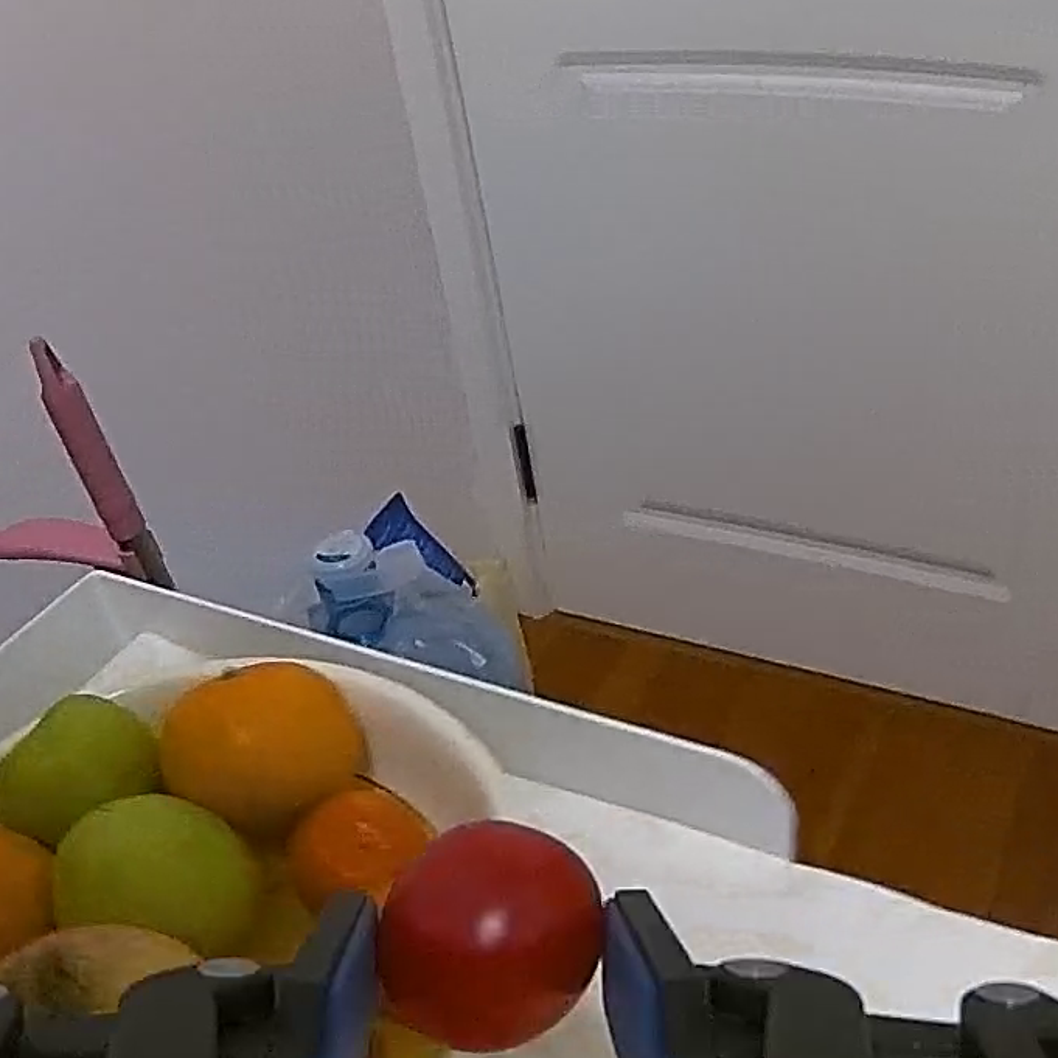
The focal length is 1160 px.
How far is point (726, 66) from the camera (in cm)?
100.9
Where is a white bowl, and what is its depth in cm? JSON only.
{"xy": [428, 757], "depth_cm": 33.5}
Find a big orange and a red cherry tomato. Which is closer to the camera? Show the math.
Big orange: at (254, 743), depth ≈ 31.5 cm
Red cherry tomato: at (496, 925), depth ≈ 13.4 cm
Compare the depths: 13.4 < 31.5
Answer: red cherry tomato
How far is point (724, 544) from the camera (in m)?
1.392
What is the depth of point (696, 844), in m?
0.318
